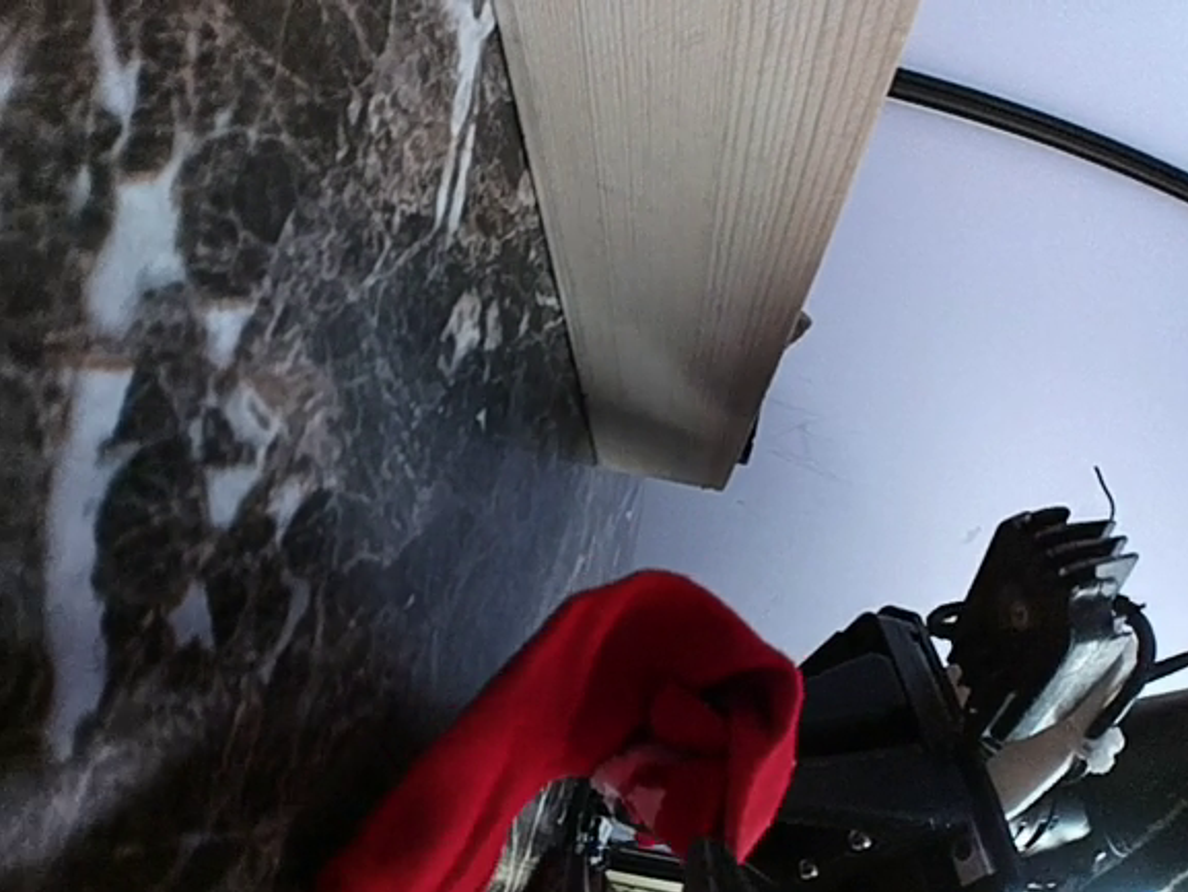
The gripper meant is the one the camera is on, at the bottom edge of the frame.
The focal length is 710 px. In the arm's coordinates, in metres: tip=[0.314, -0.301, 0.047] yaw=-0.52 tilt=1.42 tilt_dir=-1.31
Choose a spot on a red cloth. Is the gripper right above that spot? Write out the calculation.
Red cloth: pixel (645, 660)
Going straight down, the gripper lands at: (450, 823)
Gap right in the image ≈ 0.033 m
Gap up in the image ≈ -0.019 m (as if seen from straight overhead; perspective puts the point's pixel above the landing spot)
Image right, in the arm's axes = (cos(yaw), sin(yaw)) = (cos(-0.52), sin(-0.52)) = (0.868, -0.497)
Image up, in the arm's axes = (-sin(yaw), cos(yaw)) = (0.497, 0.868)
Move = gap right · image right + gap up · image up = 0.033 · (0.868, -0.497) + (-0.019) · (0.497, 0.868) = (0.019, -0.033) m
Target = tip + move = (0.314, -0.301) + (0.019, -0.033) = (0.333, -0.334) m
Length of the move = √(0.019² + (-0.033)²) = 0.038 m
Lined up (within 0.02 m)? 0.038 ≥ 0.02, so no
